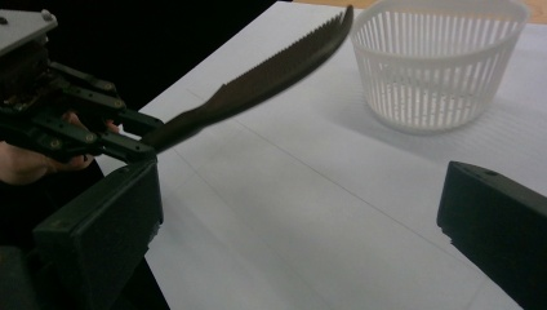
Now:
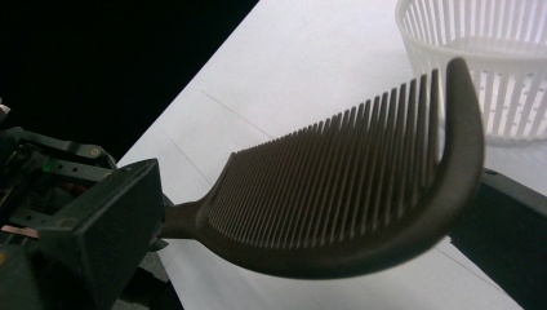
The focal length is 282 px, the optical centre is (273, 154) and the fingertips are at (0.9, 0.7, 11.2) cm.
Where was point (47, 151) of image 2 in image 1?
[69, 79]
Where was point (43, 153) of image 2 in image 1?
[65, 79]
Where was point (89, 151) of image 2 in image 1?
[104, 85]
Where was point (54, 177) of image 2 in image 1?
[71, 99]
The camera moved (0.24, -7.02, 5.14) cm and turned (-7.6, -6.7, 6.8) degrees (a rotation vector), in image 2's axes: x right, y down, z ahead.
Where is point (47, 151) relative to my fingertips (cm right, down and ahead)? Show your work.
Same point in image 1: (69, 79)
Lens distortion: small
With the camera's turn undone = (69, 79) rotated by (7.6, 6.7, -6.8) degrees = (100, 67)
Parallax in y = 67 − 151 = -84 px
Pixels from centre = 67 − 154 = -87 px
Depth = (focal length × move down − pixels from centre × move ahead) / parallax = (282 × (-7.02) − (-87) × 5.14) / (-84) = (-1979.64 − (-447.18)) / (-84) = -1532.46 / (-84) = 18.2 cm
Right of the camera ≈ -14.8 cm
Down from the camera ≈ -0.2 cm
From the fingertips = (right, down, depth) − fingertips = (-14.8, -0.2, 18.2) − (0.9, 0.7, 11.2) = (-15.7, -0.9, 7.0) cm
Would closing now pinch that exact spot? no
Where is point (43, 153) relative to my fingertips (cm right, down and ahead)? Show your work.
Same point in image 1: (65, 79)
Lens distortion: small
With the camera's turn undone = (65, 79) rotated by (7.6, 6.7, -6.8) degrees = (97, 68)
Parallax in y = 68 − 153 = -85 px
Pixels from centre = 68 − 154 = -86 px
Depth = (focal length × move down − pixels from centre × move ahead) / parallax = (282 × (-7.02) − (-86) × 5.14) / (-85) = (-1979.64 − (-442.04)) / (-85) = -1537.6 / (-85) = 18.1 cm
Right of the camera ≈ -15.0 cm
Down from the camera ≈ -0.1 cm
From the fingertips = (right, down, depth) − fingertips = (-15.0, -0.1, 18.1) − (0.9, 0.7, 11.2) = (-15.9, -0.8, 6.9) cm
Would closing now pinch that exact spot? no
